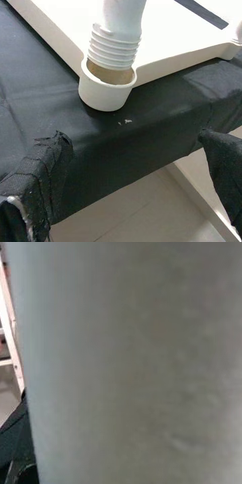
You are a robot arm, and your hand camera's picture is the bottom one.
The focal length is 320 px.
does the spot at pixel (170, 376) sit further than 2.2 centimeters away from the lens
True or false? True.
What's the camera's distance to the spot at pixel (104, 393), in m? The depth is 0.050 meters.
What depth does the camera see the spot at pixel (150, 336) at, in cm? That's 4.5 centimeters.
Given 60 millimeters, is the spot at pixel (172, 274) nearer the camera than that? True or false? True.
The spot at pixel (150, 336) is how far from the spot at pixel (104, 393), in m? They're about 0.012 meters apart.
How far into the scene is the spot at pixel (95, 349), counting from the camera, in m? 0.047 meters.
